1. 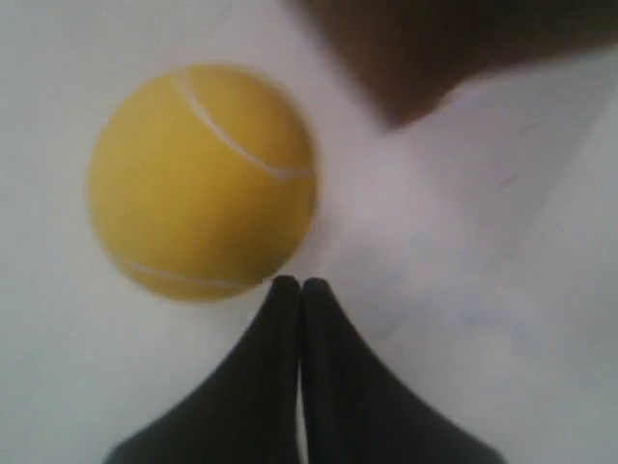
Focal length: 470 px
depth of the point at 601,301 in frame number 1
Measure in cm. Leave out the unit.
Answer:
24.9
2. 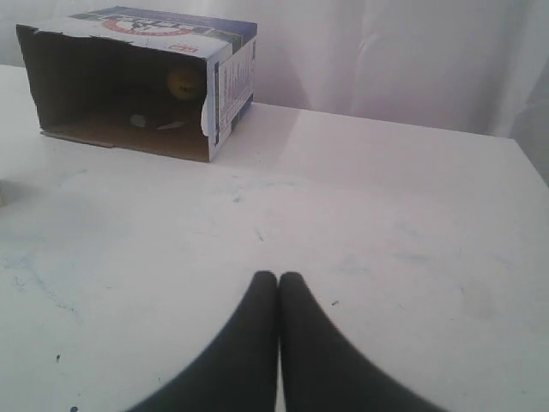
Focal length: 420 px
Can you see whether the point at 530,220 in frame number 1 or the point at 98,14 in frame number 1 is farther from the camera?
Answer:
point at 530,220 in frame number 1
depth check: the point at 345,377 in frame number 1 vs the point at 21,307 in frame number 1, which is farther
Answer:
point at 21,307 in frame number 1
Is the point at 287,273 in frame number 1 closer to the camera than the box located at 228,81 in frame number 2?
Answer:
Yes
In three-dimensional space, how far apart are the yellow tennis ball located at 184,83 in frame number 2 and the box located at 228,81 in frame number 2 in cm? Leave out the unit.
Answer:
13.4
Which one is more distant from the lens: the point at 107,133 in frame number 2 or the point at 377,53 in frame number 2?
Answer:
point at 377,53 in frame number 2
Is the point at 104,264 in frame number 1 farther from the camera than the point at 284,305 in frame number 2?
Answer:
Yes
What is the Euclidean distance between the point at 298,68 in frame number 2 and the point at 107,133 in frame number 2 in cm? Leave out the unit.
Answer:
34.0
